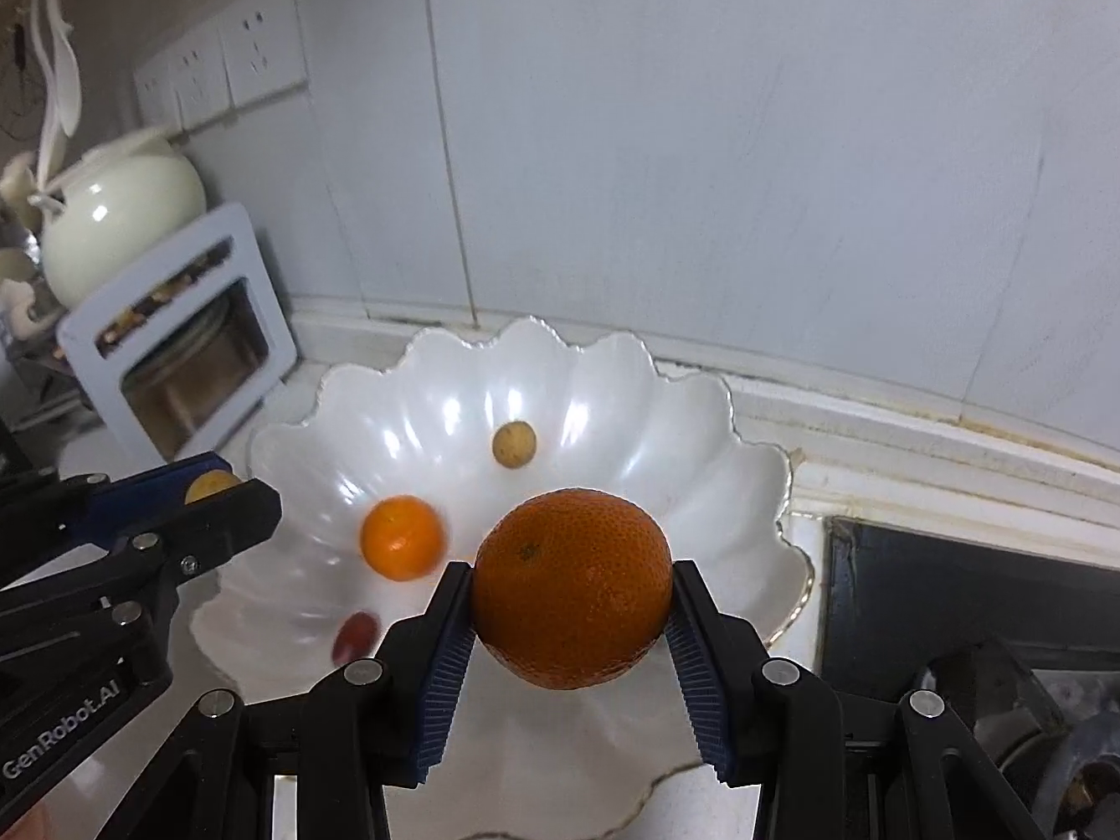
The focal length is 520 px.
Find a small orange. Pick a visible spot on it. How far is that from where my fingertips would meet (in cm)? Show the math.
Where the fingertips would meet: pixel (574, 574), depth ≈ 12.9 cm
Small orange: pixel (402, 540), depth ≈ 24.1 cm
Ahead = object depth − fingertip depth = 24.1 − 12.9 = 11.2 cm
Right of the fingertips ≈ -8.4 cm
Down from the fingertips ≈ 1.7 cm
Straight-line distance = √(ahead² + right² + down²) = √(11.2² + (-8.4)² + 1.7²) = 14.1 cm
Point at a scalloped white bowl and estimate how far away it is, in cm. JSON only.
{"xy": [546, 767], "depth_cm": 18.0}
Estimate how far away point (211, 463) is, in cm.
13.5
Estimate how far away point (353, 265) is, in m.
0.36
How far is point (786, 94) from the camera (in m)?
0.19
